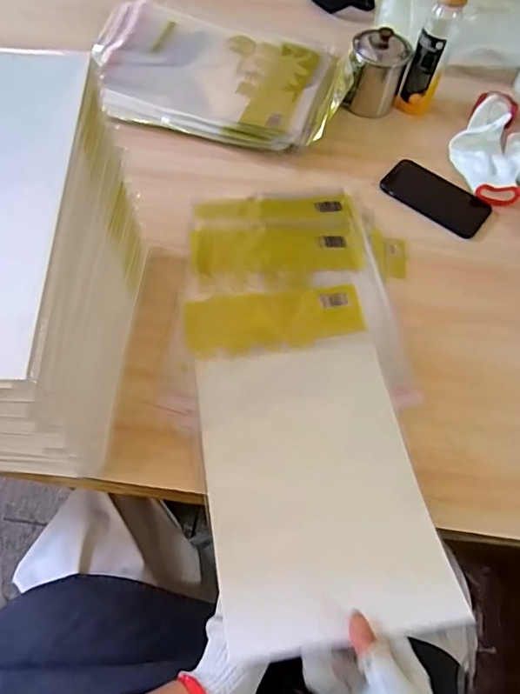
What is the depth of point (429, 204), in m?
0.698
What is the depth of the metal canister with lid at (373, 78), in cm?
76.3
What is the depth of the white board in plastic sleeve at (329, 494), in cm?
51.0
